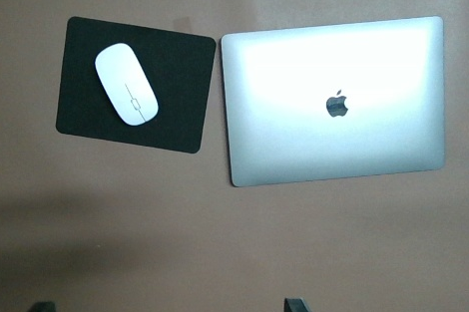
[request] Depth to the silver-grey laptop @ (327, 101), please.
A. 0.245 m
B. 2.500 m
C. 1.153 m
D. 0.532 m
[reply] D
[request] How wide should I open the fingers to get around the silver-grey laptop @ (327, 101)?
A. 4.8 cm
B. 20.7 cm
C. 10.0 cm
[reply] B
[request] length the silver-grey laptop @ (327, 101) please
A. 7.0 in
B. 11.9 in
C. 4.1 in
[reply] B
